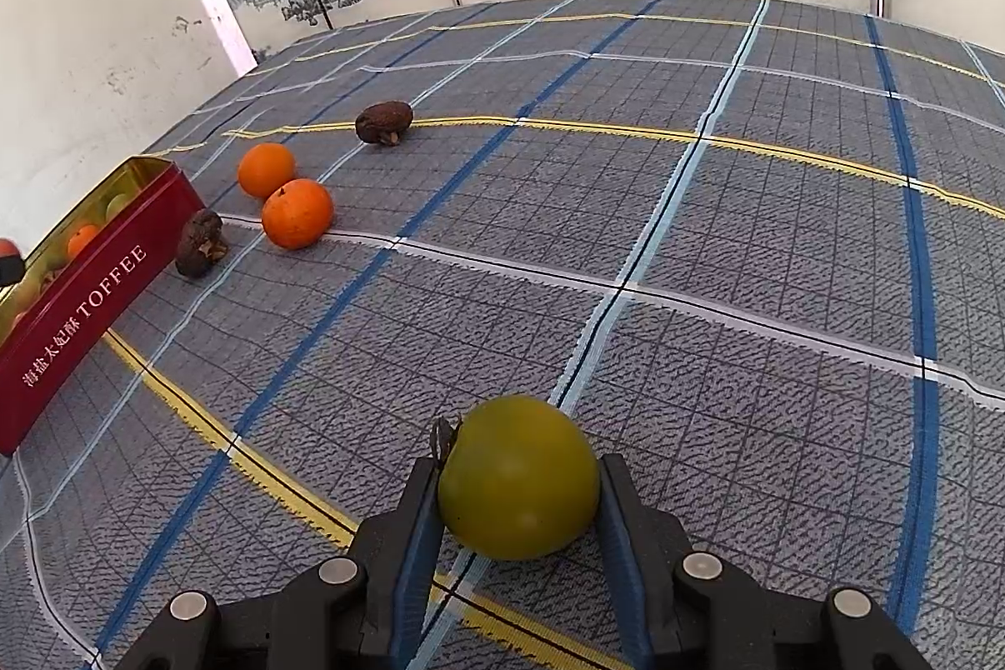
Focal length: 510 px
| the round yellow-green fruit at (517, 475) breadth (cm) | 3.4 |
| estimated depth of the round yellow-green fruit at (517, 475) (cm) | 9.7 |
